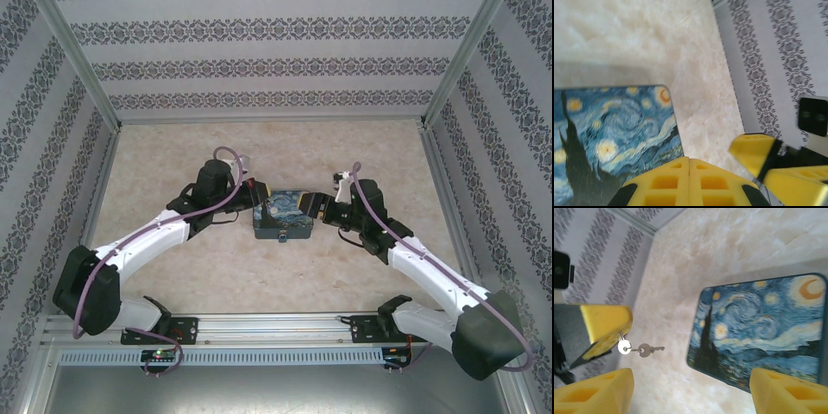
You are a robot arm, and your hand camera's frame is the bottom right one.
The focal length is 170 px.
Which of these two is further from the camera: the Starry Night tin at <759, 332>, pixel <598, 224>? pixel <598, 224>
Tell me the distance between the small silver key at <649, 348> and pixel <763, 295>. around 14.2 cm
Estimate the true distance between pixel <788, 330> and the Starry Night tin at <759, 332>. around 3.0 cm
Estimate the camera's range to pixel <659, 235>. around 73.5 cm
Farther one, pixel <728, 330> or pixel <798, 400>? pixel <728, 330>
